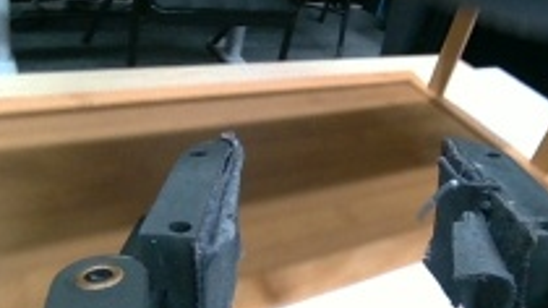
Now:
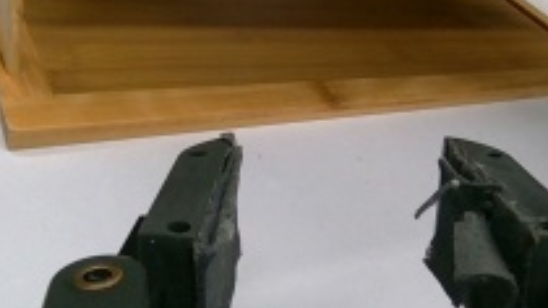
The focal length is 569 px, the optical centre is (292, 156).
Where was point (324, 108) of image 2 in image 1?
[265, 307]
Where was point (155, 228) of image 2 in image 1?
on the gripper
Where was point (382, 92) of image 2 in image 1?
[325, 275]
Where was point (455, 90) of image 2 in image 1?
[400, 255]
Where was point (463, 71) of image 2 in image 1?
[410, 226]
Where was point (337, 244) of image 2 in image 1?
out of view
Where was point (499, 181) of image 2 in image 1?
on the gripper
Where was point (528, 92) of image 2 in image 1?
hidden
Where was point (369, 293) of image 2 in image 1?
out of view
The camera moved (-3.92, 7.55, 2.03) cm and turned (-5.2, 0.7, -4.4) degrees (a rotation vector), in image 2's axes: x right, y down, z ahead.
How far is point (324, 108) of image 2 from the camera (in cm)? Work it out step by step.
Same point in image 1: (265, 307)
Lens distortion: small
With the camera's turn undone = (265, 307) rotated by (5.2, -0.7, 4.4) degrees = (249, 250)
Parallax in y = 250 - 108 = 142 px
Pixels from centre = 250 - 156 = 94 px
Depth = (focal length * move down - pixels from centre * move ahead) / parallax = (569 * 7.55 - 94 * 2.03) / 142 = (4295.95 - 190.82) / 142 = 4105.13 / 142 = 28.9 cm
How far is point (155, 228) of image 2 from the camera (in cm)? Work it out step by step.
Same point in image 1: it moves with the camera, so can't triangulate
Depth by eye ≈ 7.5 cm
